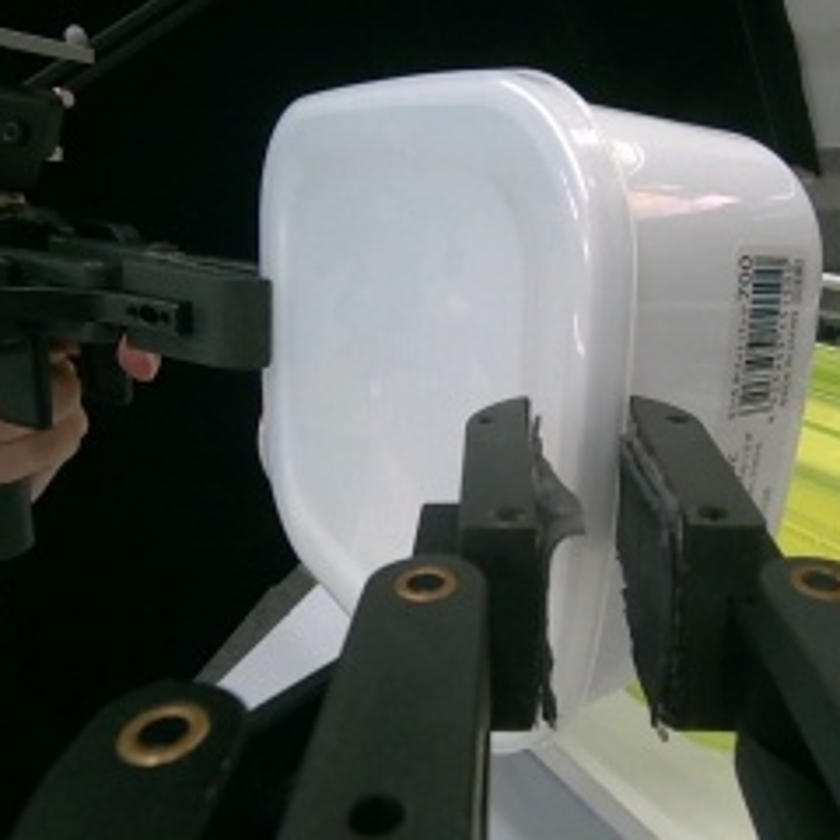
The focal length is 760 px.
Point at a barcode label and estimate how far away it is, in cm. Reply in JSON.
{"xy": [768, 278], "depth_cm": 13.9}
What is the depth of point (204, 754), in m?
0.05
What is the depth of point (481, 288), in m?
0.13
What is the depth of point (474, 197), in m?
0.13
